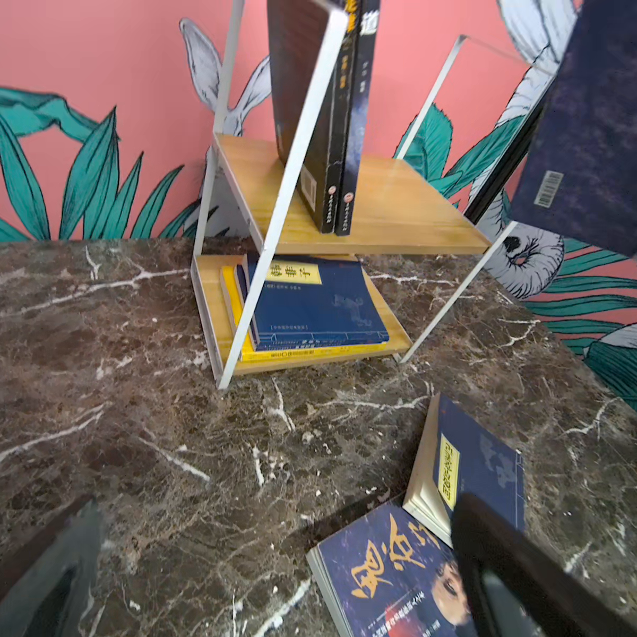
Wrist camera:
Which way, right or left in the image, would the yellow book seen at (229,275) be shoved if the black book seen at (353,142) were pushed straight into it? Format: JSON
=> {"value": "left"}
If this photo were converted to a disparity image with closer points shown lighter, which would be lighter, the black book seen at (353,142) or the yellow book seen at (229,275)? Format: JSON
=> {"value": "the black book"}
Which word wrongly describes where the yellow book seen at (229,275) is relative to the navy book seen at (385,569), right or left? Format: JSON
=> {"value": "right"}
If your eyes travel down the frame, which of the yellow book seen at (229,275) or the navy book seen at (385,569) is the final one they meet? Format: JSON
=> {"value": "the navy book"}
